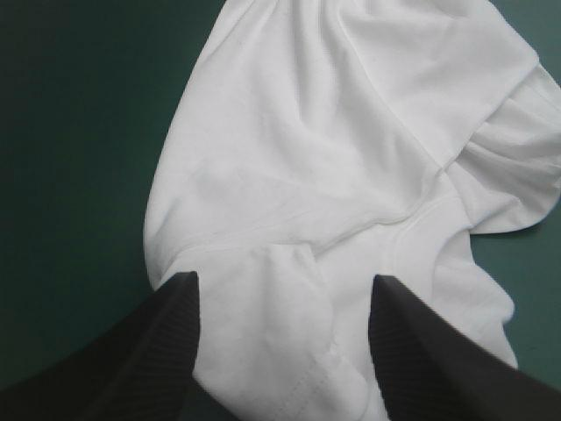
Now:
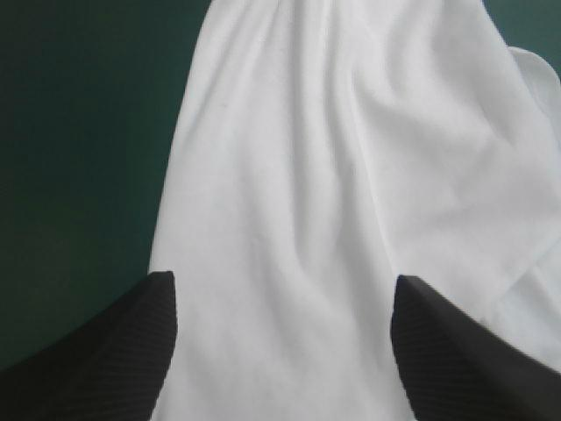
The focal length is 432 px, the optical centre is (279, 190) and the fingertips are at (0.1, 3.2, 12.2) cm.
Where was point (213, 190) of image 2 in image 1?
[228, 89]
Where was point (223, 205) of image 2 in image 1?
[236, 97]
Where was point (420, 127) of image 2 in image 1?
[396, 27]
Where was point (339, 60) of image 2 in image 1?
[329, 5]
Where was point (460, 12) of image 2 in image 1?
out of view
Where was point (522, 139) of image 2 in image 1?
[476, 11]
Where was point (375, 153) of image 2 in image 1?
[363, 49]
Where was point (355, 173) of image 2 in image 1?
[348, 57]
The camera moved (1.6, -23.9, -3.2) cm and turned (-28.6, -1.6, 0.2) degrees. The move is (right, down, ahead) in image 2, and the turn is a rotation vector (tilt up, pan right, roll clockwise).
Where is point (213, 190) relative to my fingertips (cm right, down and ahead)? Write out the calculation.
Match in image 1: (228, 89)
Lens distortion: small
Corrected for the turn = (228, 89) rotated by (28.6, 1.6, -0.2) degrees = (226, -194)
Disparity in y = -194 - 190 = -384 px
Pixels from centre = -194 - 190 = -384 px
Depth = (focal length × move down - pixels from centre × move ahead) / disparity = (432 × (-23.9) - (-384) × (-3.2)) / (-384) = (-10324.8 - 1228.8) / (-384) = -11553.6 / (-384) = 30.1 cm
Right of the camera = (x - centre x) × depth / focal length = (213 - 279) × 30.1 / 432 = -4.6 cm
Down from the camera = (y - centre y) × depth / focal length = (190 - 190) × 30.1 / 432 = 0.0 cm
From the fingertips = (right, down, depth) - fingertips = (-4.6, 0.0, 30.1) - (0.1, 3.2, 12.2) = (-4.7, -3.2, 17.9) cm
If I closed now, would that point be between the fingertips? no
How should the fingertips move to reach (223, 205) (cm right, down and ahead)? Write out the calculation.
Match in image 1: (236, 97)
Lens distortion: small
Corrected for the turn = (236, 97) rotated by (28.6, 1.6, -0.2) degrees = (237, -181)
Disparity in y = -181 - 205 = -386 px
Pixels from centre = -181 - 190 = -371 px
Depth = (focal length × move down - pixels from centre × move ahead) / disparity = (432 × (-23.9) - (-371) × (-3.2)) / (-386) = (-10324.8 - 1187.2) / (-386) = -11512 / (-386) = 29.8 cm
Right of the camera = (x - centre x) × depth / focal length = (223 - 279) × 29.8 / 432 = -3.9 cm
Down from the camera = (y - centre y) × depth / focal length = (205 - 190) × 29.8 / 432 = 1.0 cm
From the fingertips = (right, down, depth) - fingertips = (-3.9, 1.0, 29.8) - (0.1, 3.2, 12.2) = (-4.0, -2.2, 17.6) cm
If I closed now, would that point be between the fingertips? no
